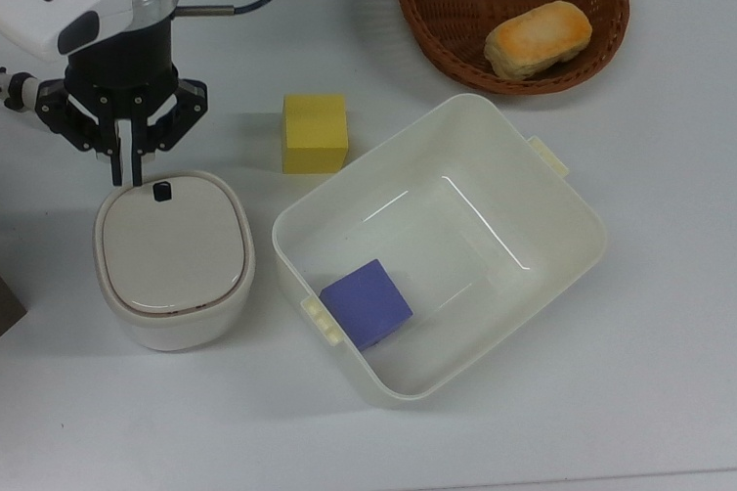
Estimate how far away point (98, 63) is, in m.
0.594
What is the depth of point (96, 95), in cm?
63.9
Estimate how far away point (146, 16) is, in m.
0.566
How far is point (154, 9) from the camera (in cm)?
56.7
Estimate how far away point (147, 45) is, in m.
0.592
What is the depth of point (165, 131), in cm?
67.7
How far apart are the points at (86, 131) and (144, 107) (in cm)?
6.5
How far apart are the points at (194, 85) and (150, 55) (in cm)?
7.7
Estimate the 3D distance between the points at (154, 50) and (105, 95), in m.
0.062
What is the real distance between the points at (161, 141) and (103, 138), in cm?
4.5
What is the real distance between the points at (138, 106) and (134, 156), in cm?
6.3
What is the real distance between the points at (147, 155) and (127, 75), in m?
0.111
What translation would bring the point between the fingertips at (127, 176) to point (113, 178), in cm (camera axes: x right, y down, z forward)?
-0.9, 0.1, -1.6
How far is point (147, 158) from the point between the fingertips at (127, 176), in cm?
3.4
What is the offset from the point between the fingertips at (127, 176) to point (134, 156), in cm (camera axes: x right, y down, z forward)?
1.0, -1.7, -3.1
